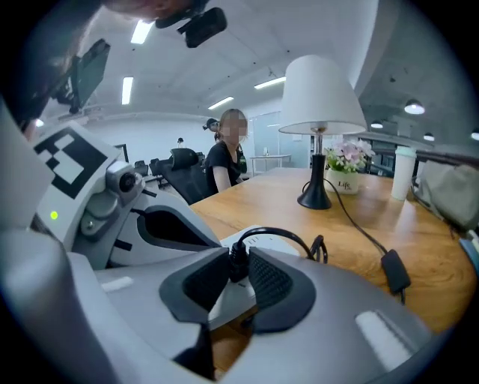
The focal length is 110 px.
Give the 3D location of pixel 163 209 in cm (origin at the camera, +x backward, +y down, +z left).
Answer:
(-10.6, 1.9, 7.9)

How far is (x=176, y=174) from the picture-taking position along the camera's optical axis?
82.2cm

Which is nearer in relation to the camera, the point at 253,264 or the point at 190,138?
the point at 253,264

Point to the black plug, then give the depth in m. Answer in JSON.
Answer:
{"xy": [236, 269], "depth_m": 0.100}

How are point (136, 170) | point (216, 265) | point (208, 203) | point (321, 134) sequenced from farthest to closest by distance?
point (136, 170), point (208, 203), point (321, 134), point (216, 265)

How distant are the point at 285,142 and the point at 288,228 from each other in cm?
421.1

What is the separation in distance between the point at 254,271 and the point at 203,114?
18.672 feet

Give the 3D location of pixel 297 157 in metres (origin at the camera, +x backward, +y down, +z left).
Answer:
(-3.627, -1.226, -2.022)

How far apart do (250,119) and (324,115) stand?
478.0 centimetres

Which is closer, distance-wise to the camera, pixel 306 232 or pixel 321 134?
pixel 306 232

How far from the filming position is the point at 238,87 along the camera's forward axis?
3274 mm

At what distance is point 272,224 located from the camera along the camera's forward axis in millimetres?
226

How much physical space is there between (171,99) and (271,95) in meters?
3.828

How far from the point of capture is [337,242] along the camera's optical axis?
146mm

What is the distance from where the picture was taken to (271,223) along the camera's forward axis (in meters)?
0.231

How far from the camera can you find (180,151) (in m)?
0.859

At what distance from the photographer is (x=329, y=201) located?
262 mm

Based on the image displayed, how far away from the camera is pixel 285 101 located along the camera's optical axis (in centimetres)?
21.0
